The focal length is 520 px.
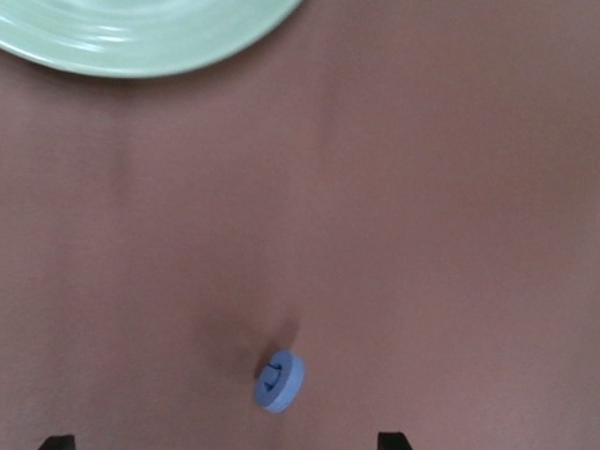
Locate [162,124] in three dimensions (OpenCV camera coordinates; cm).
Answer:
(-6.2, -4.5, 23.3)

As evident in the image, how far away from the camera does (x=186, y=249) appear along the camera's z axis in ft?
0.81

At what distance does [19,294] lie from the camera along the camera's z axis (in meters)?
0.22

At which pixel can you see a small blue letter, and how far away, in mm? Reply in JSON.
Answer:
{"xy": [279, 380], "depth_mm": 251}

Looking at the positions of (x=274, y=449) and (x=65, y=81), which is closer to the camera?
(x=65, y=81)

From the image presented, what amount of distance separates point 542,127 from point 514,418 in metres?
0.18

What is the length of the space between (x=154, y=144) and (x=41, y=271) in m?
0.08

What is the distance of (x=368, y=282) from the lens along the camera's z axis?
0.29m

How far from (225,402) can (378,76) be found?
18.4cm

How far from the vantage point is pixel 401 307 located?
0.30 meters

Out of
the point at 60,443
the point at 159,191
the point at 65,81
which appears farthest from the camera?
the point at 159,191

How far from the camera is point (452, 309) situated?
309 mm

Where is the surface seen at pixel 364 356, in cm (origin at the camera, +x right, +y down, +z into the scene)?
(3.6, 7.4, 29.4)

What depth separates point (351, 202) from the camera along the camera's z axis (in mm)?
273

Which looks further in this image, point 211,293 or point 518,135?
point 518,135

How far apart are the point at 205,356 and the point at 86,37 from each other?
157 mm

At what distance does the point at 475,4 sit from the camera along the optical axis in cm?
27.8

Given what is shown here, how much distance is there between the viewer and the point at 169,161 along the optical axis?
0.24 m
